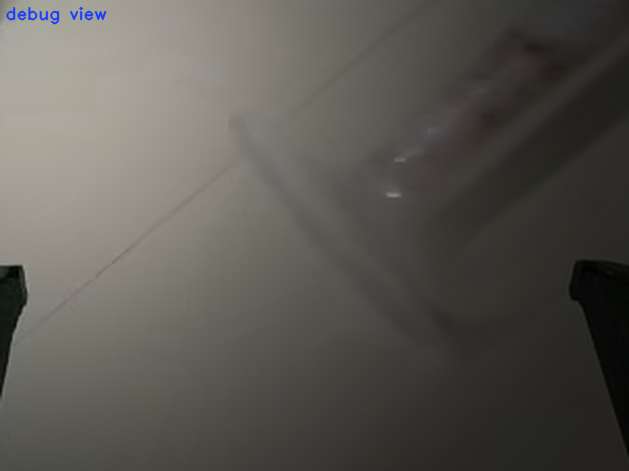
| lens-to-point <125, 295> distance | 29 centimetres |
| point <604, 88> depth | 21 centimetres |
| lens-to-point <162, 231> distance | 30 centimetres |
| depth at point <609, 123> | 21 centimetres |
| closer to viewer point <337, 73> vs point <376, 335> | point <376, 335> |
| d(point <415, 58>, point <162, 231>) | 11 centimetres |
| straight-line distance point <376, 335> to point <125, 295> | 11 centimetres |
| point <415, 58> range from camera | 26 centimetres |
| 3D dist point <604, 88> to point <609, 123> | 1 centimetre |
